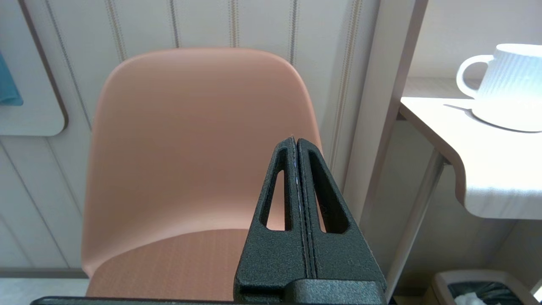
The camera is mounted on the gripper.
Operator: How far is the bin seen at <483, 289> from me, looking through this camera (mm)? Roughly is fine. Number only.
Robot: 752
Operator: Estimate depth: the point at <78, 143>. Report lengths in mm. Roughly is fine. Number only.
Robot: 637
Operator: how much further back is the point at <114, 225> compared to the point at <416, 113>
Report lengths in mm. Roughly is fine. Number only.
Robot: 72
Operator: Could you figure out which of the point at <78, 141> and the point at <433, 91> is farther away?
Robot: point at <78, 141>
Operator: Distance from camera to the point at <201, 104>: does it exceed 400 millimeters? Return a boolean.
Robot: True
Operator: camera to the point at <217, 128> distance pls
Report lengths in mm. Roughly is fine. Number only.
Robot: 504
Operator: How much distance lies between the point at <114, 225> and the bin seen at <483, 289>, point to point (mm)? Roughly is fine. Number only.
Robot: 941
